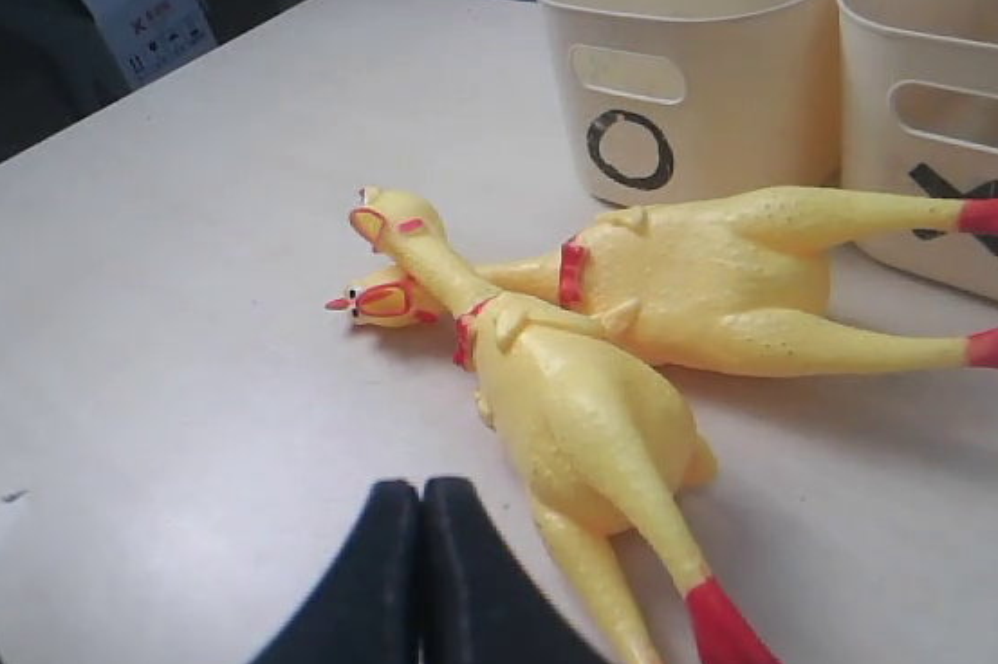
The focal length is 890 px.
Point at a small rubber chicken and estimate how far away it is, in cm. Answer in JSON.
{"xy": [601, 441], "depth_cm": 34.2}
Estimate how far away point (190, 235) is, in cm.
71.5
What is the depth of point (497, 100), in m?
0.771
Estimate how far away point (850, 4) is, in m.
0.449
